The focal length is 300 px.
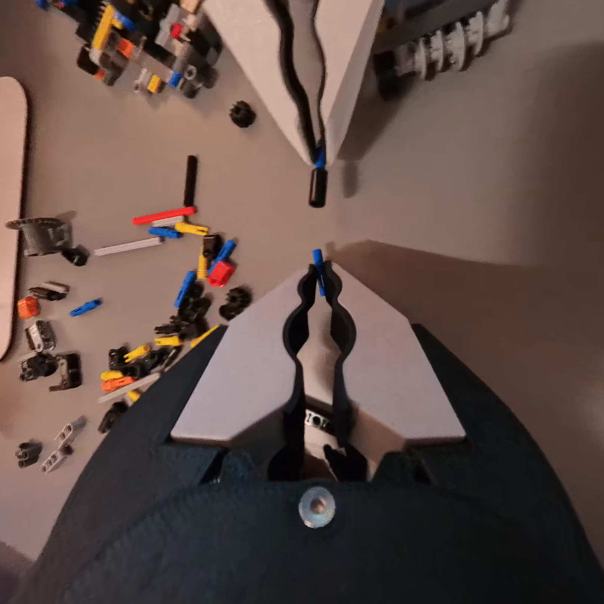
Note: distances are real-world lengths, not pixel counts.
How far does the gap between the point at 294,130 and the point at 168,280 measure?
0.124 m

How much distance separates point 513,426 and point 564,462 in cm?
10.0

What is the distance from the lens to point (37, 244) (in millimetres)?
215

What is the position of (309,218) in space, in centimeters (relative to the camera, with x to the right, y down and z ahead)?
(0.6, -4.6, 16.4)

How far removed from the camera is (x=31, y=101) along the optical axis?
0.244 m

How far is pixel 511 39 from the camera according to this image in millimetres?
129

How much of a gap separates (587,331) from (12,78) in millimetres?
411

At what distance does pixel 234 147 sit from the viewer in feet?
0.593

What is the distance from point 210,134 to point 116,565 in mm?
201

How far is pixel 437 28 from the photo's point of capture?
0.400 feet

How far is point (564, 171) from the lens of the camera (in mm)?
122

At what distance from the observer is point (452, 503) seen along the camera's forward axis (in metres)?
0.048

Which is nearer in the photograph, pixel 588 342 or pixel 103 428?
pixel 588 342

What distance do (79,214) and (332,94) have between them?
206 mm

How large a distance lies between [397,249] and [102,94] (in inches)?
9.13

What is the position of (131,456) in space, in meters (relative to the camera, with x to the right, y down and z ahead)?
(-0.034, 0.031, 0.063)

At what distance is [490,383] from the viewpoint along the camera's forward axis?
0.133 meters

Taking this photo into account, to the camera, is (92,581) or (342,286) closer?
(92,581)

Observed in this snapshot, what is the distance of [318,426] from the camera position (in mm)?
155

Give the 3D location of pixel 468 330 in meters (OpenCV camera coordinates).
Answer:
(0.079, 0.013, 0.136)

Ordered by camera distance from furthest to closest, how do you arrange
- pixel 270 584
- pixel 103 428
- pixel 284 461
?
pixel 103 428 → pixel 284 461 → pixel 270 584

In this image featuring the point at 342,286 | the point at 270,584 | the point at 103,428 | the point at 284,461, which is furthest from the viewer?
the point at 103,428

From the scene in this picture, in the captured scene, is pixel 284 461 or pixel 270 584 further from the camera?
pixel 284 461
